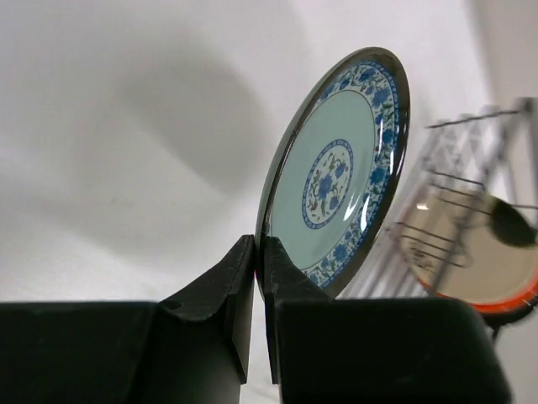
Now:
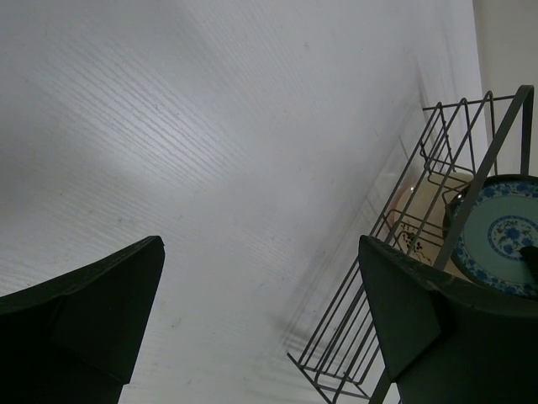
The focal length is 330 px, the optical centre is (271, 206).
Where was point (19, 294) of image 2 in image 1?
on the gripper
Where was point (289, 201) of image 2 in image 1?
hidden
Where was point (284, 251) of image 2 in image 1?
hidden
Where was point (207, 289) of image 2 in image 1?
hidden
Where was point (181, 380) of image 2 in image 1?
hidden
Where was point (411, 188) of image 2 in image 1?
[417, 206]
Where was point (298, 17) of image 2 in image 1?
[282, 30]
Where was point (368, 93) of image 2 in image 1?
hidden
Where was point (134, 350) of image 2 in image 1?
on the gripper
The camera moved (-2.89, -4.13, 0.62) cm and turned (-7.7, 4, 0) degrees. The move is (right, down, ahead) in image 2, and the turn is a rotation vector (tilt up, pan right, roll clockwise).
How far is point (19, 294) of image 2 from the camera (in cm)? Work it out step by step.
Match in image 1: it moves with the camera, so can't triangulate
Depth by eye ≈ 8.4 cm
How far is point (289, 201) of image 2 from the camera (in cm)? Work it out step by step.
Match in image 1: hidden, so can't triangulate
Depth by eye ≈ 29.5 cm
